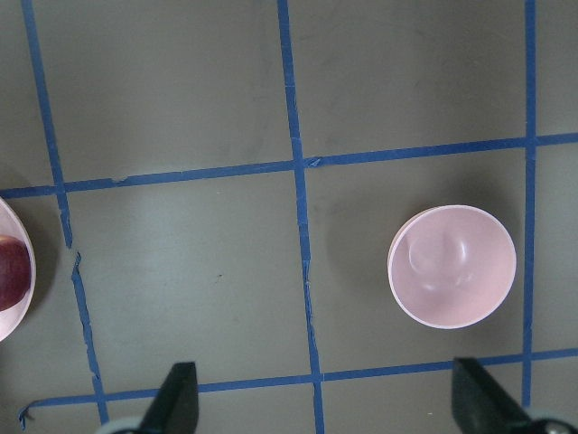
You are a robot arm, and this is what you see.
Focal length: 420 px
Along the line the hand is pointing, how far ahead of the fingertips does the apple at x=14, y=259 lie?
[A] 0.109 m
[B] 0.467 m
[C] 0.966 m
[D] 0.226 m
[D] 0.226 m
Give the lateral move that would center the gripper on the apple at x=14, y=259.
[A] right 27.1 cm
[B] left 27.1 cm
[B] left 27.1 cm
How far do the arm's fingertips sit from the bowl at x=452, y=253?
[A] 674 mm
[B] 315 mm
[B] 315 mm
